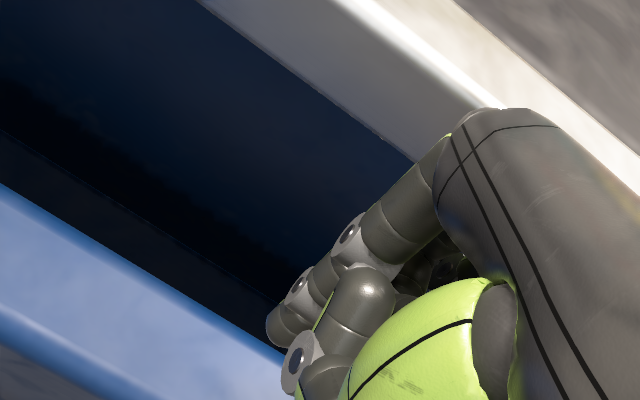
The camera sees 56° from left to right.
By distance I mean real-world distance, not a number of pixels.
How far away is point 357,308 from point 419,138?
122 millimetres

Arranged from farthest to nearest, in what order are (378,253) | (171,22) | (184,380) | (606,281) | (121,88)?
(121,88) → (171,22) → (184,380) → (378,253) → (606,281)

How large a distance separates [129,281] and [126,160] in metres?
0.346

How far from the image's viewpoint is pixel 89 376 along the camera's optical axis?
25.2cm

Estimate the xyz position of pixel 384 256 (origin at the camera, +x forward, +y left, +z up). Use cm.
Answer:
(15.8, -1.7, -1.5)

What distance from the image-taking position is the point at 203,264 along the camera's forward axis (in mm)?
590

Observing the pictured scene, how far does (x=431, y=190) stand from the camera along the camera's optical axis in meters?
0.146

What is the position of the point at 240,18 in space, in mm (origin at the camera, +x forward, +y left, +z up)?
(238, 31, 71)

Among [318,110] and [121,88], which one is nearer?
[318,110]

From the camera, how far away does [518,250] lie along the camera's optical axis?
0.098 meters

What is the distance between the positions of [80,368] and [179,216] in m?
0.395

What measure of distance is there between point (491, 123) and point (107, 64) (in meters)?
0.443

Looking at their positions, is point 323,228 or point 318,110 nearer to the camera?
point 318,110

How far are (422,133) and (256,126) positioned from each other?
270 millimetres

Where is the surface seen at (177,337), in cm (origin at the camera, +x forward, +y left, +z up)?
(27.5, 6.4, -6.2)

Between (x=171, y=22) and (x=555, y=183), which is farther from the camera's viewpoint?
(x=171, y=22)

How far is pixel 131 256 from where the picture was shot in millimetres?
555

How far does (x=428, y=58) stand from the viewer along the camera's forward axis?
0.228 metres

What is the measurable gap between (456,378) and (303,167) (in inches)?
16.95

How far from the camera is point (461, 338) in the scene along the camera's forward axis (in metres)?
0.096

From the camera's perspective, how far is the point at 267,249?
2.071 ft

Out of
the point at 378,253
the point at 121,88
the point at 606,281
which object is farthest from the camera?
the point at 121,88

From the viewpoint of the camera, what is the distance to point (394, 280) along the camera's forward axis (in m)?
0.171
